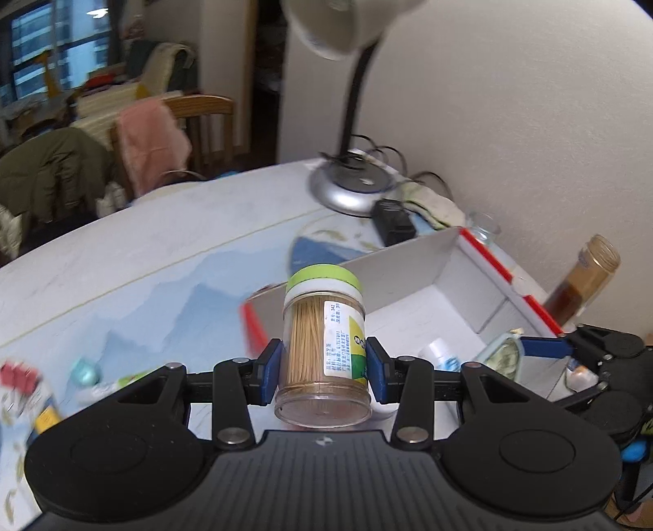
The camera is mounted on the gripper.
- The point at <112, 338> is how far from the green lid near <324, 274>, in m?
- 0.310 m
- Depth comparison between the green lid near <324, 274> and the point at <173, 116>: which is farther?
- the point at <173, 116>
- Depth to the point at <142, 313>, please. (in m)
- 0.334 m
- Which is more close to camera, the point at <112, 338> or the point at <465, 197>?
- the point at <112, 338>
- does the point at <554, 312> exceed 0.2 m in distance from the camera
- yes
